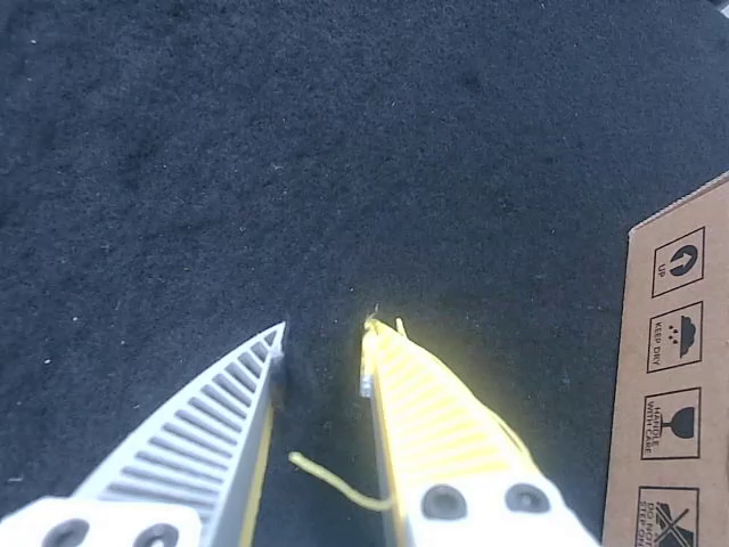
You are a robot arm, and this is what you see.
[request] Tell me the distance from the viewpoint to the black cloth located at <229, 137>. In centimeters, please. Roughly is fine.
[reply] 21
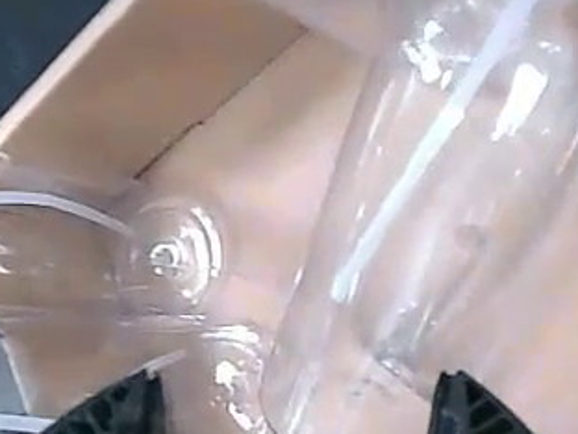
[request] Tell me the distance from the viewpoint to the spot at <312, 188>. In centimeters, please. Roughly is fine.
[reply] 22
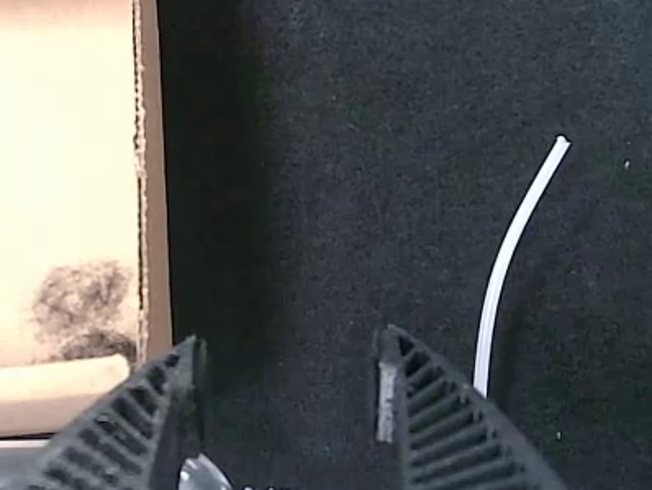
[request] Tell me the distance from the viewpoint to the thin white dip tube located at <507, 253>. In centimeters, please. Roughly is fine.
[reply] 20
